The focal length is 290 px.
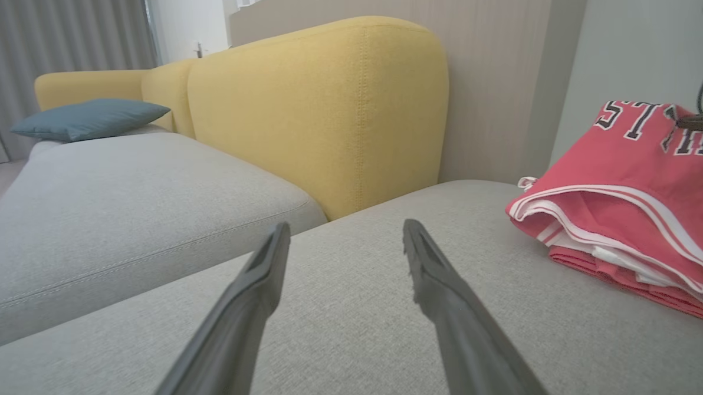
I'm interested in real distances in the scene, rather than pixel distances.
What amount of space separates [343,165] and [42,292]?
18.77 inches

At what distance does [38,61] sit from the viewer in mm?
2311

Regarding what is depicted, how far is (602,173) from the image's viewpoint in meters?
0.278

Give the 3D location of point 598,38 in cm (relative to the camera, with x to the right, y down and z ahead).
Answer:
(59.2, -38.3, 68.2)

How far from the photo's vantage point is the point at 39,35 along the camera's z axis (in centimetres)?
227.1

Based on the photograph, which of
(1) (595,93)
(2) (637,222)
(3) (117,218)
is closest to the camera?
(2) (637,222)

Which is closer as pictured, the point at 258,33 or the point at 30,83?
the point at 258,33

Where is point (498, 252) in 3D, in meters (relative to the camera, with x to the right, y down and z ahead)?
(0.155, 0.058, 0.305)

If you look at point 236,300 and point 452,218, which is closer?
point 236,300

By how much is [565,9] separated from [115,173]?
1045 millimetres

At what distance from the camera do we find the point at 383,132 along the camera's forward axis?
55.9cm

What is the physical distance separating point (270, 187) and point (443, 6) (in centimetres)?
57.4

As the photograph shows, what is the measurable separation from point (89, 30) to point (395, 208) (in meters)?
3.572

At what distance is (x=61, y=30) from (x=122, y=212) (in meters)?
3.277

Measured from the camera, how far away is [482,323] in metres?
0.064

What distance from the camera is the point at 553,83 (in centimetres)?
65.4

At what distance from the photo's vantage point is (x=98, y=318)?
22.8cm

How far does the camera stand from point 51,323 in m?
0.309

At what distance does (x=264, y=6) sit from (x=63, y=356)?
1389 millimetres

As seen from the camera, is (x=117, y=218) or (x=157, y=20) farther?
(x=157, y=20)

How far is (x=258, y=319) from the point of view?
7.3 centimetres

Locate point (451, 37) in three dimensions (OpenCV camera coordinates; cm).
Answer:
(23.2, -37.2, 67.4)

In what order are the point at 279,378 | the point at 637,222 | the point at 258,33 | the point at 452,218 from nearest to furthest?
the point at 279,378, the point at 637,222, the point at 452,218, the point at 258,33
